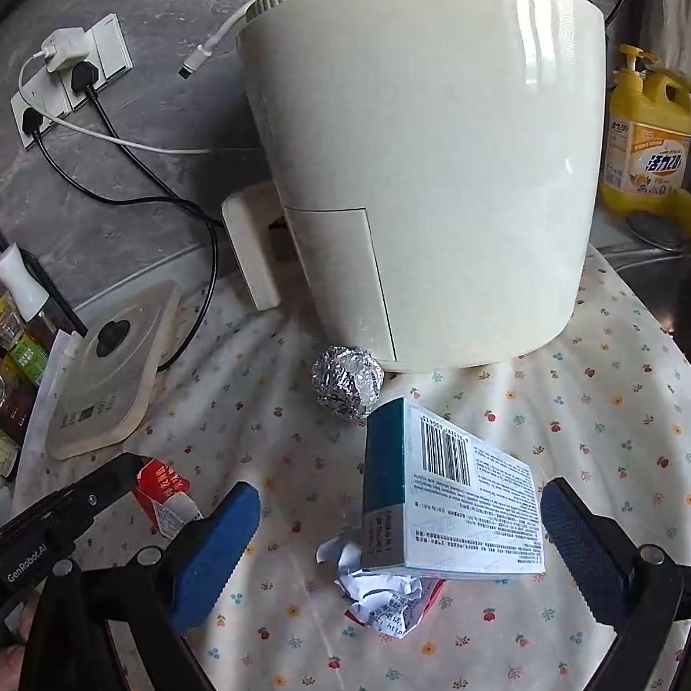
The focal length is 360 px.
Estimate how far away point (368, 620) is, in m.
0.14
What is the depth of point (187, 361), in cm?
30.5
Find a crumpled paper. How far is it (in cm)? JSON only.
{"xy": [388, 597], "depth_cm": 14.5}
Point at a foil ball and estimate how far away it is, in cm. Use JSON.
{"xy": [348, 387], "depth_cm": 21.5}
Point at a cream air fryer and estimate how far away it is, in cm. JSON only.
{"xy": [428, 174], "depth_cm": 14.0}
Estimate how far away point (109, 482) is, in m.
0.13
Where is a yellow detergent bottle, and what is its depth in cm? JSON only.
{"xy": [651, 134], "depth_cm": 27.3}
